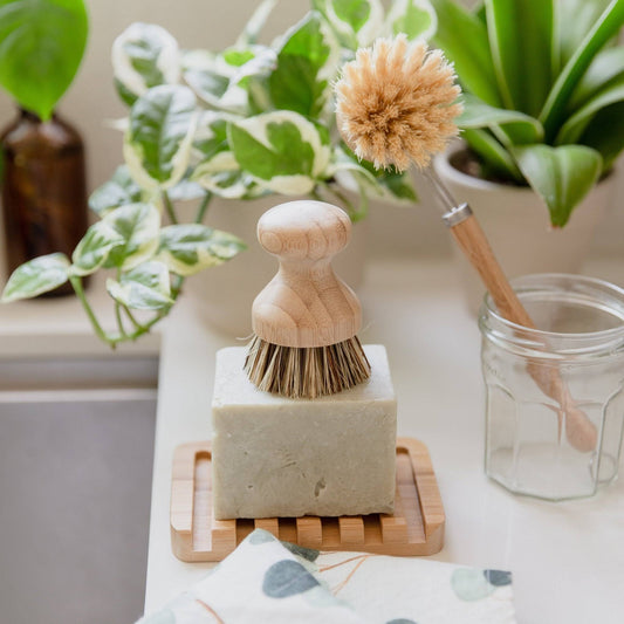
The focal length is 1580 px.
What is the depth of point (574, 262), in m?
0.925
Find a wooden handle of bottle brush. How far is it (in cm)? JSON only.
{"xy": [521, 316], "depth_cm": 78.9}
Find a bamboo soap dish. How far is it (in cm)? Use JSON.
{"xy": [309, 529], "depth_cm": 75.2}
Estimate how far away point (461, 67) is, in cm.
89.3
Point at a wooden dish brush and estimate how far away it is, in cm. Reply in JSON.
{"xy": [417, 130], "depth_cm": 71.2}
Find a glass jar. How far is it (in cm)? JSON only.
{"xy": [554, 386], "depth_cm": 79.3}
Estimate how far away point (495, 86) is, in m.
0.906
